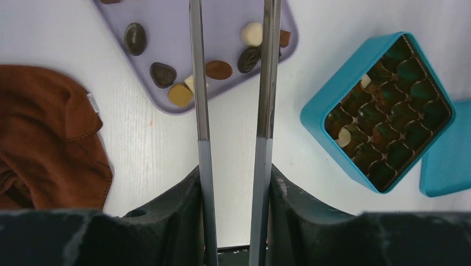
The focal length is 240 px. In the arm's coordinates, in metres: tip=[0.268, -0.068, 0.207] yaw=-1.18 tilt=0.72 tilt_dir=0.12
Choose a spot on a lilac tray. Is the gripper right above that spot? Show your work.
Lilac tray: at (166, 22)
Spot straight below the gripper: (204, 121)
Gap right in the image ≈ -0.044 m
Gap up in the image ≈ 0.127 m
Image right, in the arm's axes = (cos(yaw), sin(yaw)) = (cos(-1.18), sin(-1.18)) = (0.381, -0.925)
Image up, in the arm's axes = (-sin(yaw), cos(yaw)) = (0.925, 0.381)
Move = gap right × image right + gap up × image up = -0.044 × (0.381, -0.925) + 0.127 × (0.925, 0.381) = (0.101, 0.089) m
Goal = tip + move = (0.268, -0.068) + (0.101, 0.089) = (0.369, 0.021) m
Distance to move = √(0.101² + 0.089²) = 0.135 m
Lined up (within 0.02 m)? 0.135 ≥ 0.02, so no
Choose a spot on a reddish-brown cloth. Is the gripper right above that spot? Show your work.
Reddish-brown cloth: at (44, 133)
Spot straight below the gripper: (204, 121)
Gap right in the image ≈ -0.191 m
Gap up in the image ≈ -0.004 m
Image right, in the arm's axes = (cos(yaw), sin(yaw)) = (cos(-1.18), sin(-1.18)) = (0.381, -0.925)
Image up, in the arm's axes = (-sin(yaw), cos(yaw)) = (0.925, 0.381)
Move = gap right × image right + gap up × image up = -0.191 × (0.381, -0.925) + (-0.004) × (0.925, 0.381) = (-0.076, 0.175) m
Goal = tip + move = (0.268, -0.068) + (-0.076, 0.175) = (0.192, 0.107) m
Distance to move = √((-0.076)² + 0.175²) = 0.191 m
Lined up (within 0.02 m)? 0.191 ≥ 0.02, so no
